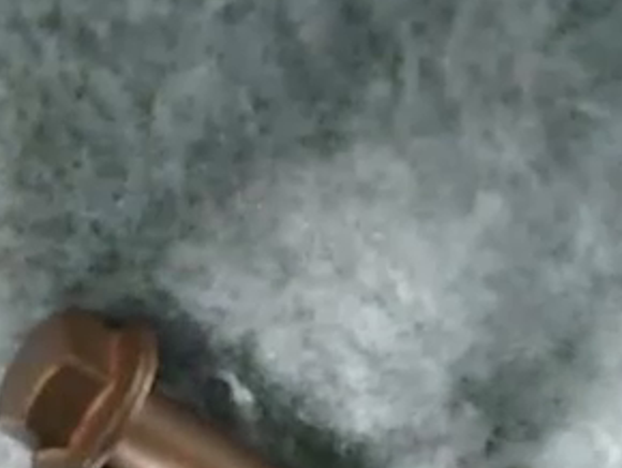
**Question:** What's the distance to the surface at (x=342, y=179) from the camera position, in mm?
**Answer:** Roughly 100 mm from the viewpoint.

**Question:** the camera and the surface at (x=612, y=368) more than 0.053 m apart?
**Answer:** yes

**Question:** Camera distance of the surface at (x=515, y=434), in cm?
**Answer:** Its depth is about 11 cm.

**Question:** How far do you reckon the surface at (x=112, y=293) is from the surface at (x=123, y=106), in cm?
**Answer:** About 2 cm, straight-line.

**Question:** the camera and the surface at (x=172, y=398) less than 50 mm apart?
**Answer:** no

